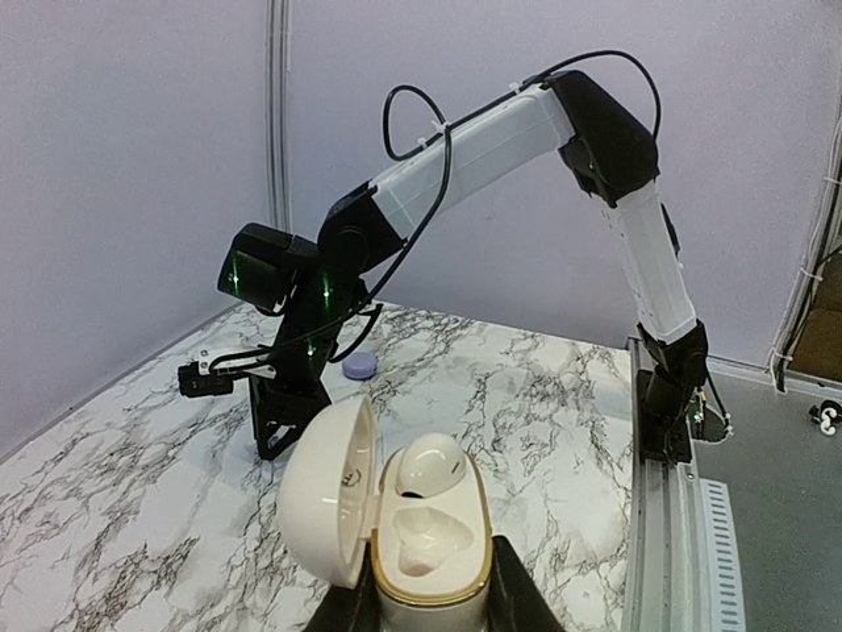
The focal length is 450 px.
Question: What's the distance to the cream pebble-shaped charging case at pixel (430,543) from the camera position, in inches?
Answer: It's 3.1 inches away.

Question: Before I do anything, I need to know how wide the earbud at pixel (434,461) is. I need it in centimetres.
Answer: 1.5 centimetres

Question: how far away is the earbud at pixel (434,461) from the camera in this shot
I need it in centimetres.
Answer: Roughly 9.4 centimetres.

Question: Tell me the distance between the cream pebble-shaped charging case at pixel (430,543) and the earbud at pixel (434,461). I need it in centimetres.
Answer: Best guess: 2.0 centimetres.

